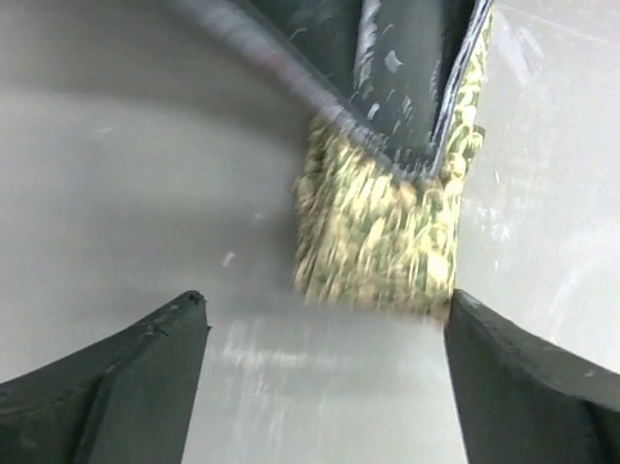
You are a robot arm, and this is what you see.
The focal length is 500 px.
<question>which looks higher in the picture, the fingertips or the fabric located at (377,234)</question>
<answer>The fabric located at (377,234) is higher in the picture.</answer>
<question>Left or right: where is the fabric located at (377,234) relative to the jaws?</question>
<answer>Easy: right.</answer>
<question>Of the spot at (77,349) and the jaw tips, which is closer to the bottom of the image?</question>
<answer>The spot at (77,349) is closer to the bottom edge than the jaw tips.</answer>
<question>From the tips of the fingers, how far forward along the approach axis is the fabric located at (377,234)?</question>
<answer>That'd be 12 millimetres.</answer>
